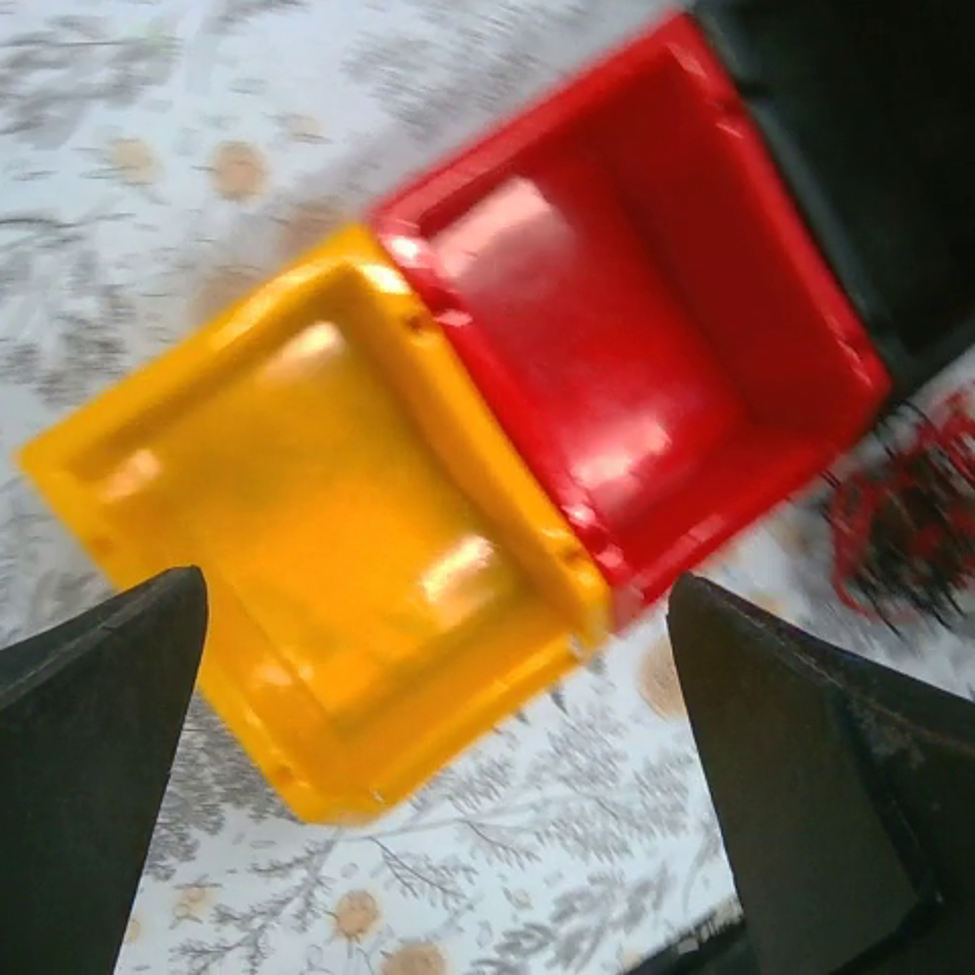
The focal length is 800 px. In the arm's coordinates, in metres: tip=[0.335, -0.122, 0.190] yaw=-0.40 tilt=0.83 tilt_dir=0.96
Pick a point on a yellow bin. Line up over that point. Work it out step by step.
Yellow bin: pixel (309, 451)
Spot straight below the gripper: (349, 510)
Error right in the image: about -0.015 m
Error up in the image: about 0.023 m
Image right, in the arm's axes = (cos(yaw), sin(yaw)) = (cos(-0.40), sin(-0.40)) = (0.921, -0.389)
Image up, in the arm's axes = (-sin(yaw), cos(yaw)) = (0.389, 0.921)
Move = error right * image right + error up * image up = -0.015 * (0.921, -0.389) + 0.023 * (0.389, 0.921) = (-0.005, 0.027) m
Goal = tip + move = (0.335, -0.122) + (-0.005, 0.027) = (0.330, -0.095) m
Distance to move = sqrt((-0.005)^2 + 0.027^2) = 0.027 m
Lined up before moving (within 0.02 m)? 0.027 >= 0.02, so no
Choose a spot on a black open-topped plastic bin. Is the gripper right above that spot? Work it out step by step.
Black open-topped plastic bin: pixel (933, 131)
Spot straight below the gripper: (349, 510)
Error right in the image: about 0.237 m
Error up in the image: about 0.156 m
Image right, in the arm's axes = (cos(yaw), sin(yaw)) = (cos(-0.40), sin(-0.40)) = (0.921, -0.389)
Image up, in the arm's axes = (-sin(yaw), cos(yaw)) = (0.389, 0.921)
Move = error right * image right + error up * image up = 0.237 * (0.921, -0.389) + 0.156 * (0.389, 0.921) = (0.279, 0.051) m
Goal = tip + move = (0.335, -0.122) + (0.279, 0.051) = (0.614, -0.071) m
Distance to move = sqrt(0.279^2 + 0.051^2) = 0.284 m
Lined up (within 0.02 m)? 0.284 >= 0.02, so no
